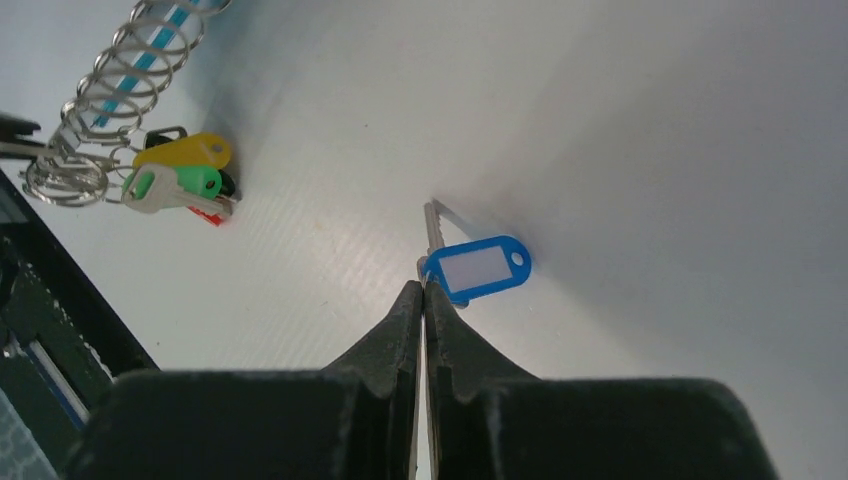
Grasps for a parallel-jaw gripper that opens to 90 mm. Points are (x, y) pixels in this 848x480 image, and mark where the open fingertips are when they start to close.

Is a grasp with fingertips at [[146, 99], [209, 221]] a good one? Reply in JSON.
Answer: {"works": true}

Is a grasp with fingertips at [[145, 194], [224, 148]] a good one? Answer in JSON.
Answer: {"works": true}

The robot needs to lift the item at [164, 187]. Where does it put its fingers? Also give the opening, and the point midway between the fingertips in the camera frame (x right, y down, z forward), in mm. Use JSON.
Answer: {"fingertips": [[155, 111], [187, 230]], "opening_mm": 64, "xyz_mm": [-132, -36, 219]}

